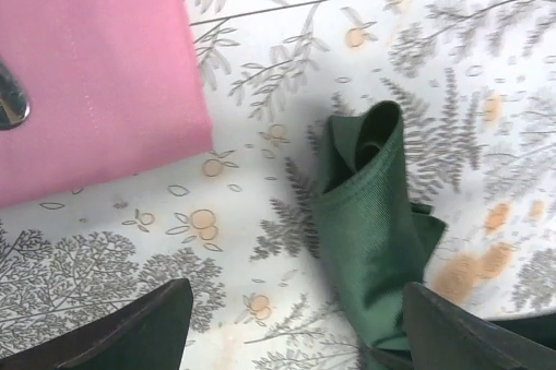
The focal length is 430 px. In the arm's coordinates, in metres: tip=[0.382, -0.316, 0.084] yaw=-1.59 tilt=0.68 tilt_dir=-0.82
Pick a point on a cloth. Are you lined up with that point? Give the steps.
Cloth: at (117, 105)
Where the gripper would land if lowered vertically: (226, 227)
Gap right in the picture ≈ -0.041 m
Gap up in the picture ≈ 0.059 m
Picture right, in the arm's axes = (cos(yaw), sin(yaw)) = (cos(-1.59), sin(-1.59)) = (-0.019, -1.000)
Picture up, in the arm's axes = (-sin(yaw), cos(yaw)) = (1.000, -0.019)
Move = gap right * picture right + gap up * picture up = -0.041 * (-0.019, -1.000) + 0.059 * (1.000, -0.019) = (0.060, 0.040) m
Goal = tip + move = (0.382, -0.316) + (0.060, 0.040) = (0.442, -0.276) m
Length of the move = sqrt(0.060^2 + 0.040^2) = 0.072 m
Lined up (within 0.02 m)? 0.072 >= 0.02, so no
